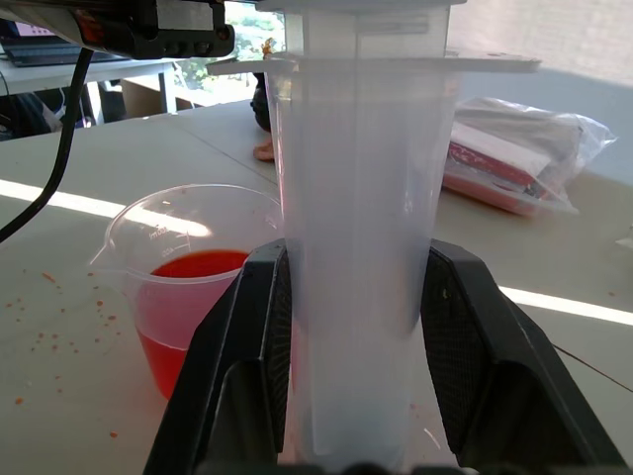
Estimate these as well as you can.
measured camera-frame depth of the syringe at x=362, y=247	0.081 metres
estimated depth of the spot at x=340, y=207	0.079 metres
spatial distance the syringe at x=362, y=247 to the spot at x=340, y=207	0.010 metres
